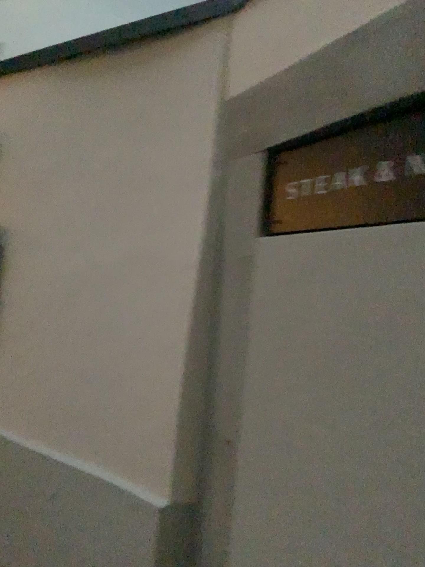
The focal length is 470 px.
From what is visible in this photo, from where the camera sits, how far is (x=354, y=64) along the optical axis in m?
1.26

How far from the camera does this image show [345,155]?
1336 millimetres

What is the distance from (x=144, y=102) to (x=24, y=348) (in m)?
1.28

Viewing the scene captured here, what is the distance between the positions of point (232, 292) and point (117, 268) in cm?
60

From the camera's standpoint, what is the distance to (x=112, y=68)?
7.23 ft

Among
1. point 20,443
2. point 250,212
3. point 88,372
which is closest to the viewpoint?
point 250,212

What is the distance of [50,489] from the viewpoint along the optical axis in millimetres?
2029

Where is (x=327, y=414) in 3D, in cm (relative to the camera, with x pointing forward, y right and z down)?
(122, 30, 35)

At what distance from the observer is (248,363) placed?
155 centimetres

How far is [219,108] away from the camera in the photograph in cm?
181

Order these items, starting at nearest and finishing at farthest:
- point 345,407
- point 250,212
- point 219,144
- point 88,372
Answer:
point 345,407 < point 250,212 < point 219,144 < point 88,372

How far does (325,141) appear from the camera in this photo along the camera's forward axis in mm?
1409

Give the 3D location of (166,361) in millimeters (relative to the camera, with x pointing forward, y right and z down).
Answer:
(1771, -171, 313)

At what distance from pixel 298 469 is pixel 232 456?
333mm

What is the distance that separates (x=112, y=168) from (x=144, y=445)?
3.90 feet

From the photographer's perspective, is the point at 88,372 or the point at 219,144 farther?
the point at 88,372

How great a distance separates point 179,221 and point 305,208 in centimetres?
59

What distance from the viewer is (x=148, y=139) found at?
2.03 metres

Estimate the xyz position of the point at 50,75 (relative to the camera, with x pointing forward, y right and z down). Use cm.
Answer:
(242, -82, -103)

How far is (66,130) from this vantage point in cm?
232

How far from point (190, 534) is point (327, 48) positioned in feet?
5.52

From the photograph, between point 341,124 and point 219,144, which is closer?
point 341,124

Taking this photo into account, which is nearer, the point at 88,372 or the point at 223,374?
the point at 223,374
